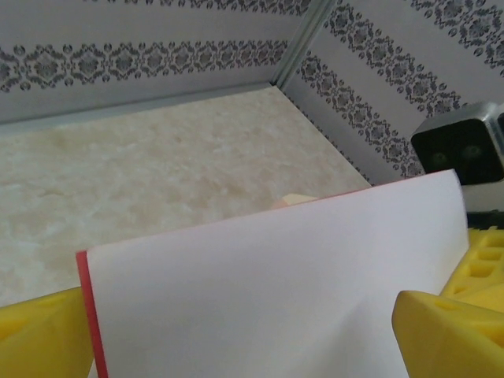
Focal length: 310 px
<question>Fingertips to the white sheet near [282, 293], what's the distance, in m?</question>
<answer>0.011 meters</answer>
